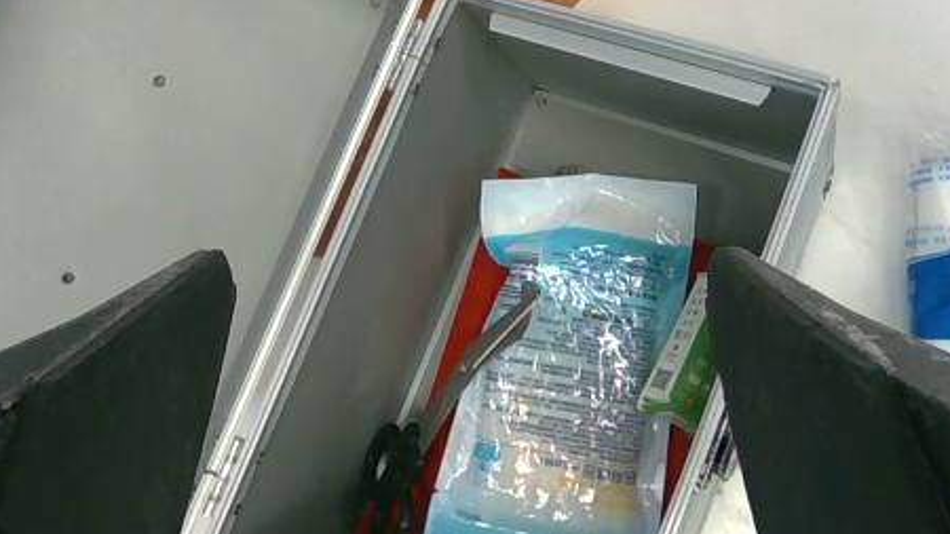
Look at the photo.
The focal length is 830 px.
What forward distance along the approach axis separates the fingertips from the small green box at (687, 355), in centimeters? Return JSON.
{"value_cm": 6.5}
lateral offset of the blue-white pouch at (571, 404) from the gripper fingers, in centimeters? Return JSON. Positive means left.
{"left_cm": -4.1}
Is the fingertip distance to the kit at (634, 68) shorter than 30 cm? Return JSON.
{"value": true}
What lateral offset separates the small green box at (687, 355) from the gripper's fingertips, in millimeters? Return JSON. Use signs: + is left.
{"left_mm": -85}
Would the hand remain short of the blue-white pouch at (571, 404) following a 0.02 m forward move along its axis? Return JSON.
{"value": true}
